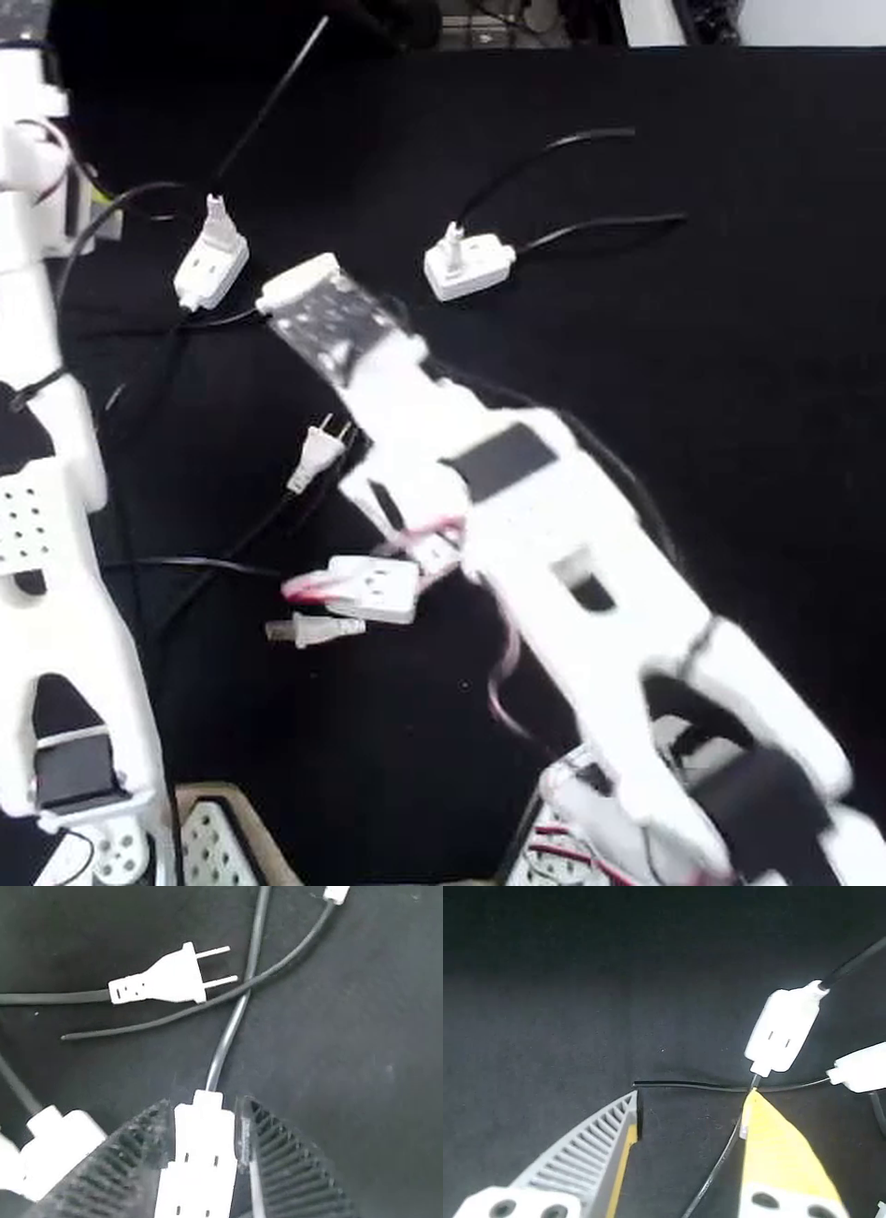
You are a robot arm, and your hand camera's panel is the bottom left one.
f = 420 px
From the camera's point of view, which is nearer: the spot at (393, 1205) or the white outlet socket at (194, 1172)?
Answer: the white outlet socket at (194, 1172)
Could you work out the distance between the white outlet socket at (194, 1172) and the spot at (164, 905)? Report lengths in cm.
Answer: ~11.3 centimeters
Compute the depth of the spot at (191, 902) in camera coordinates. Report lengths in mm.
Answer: ~186 millimeters
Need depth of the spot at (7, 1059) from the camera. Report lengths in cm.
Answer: ~17.7 centimeters
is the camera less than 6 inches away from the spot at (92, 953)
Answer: no
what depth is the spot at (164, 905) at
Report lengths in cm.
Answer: ~18.4 centimeters
